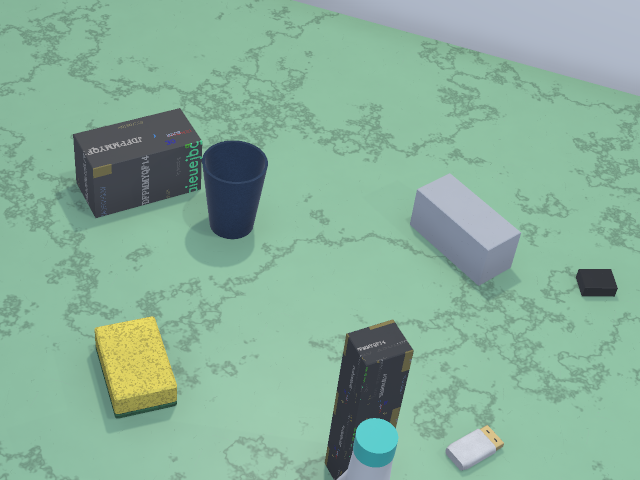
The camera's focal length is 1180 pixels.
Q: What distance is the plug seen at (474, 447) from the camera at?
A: 109 centimetres.
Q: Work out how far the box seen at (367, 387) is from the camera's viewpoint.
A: 95 centimetres.
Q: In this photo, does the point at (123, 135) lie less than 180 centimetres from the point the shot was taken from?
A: Yes.
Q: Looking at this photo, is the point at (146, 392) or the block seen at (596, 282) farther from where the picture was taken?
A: The block seen at (596, 282).
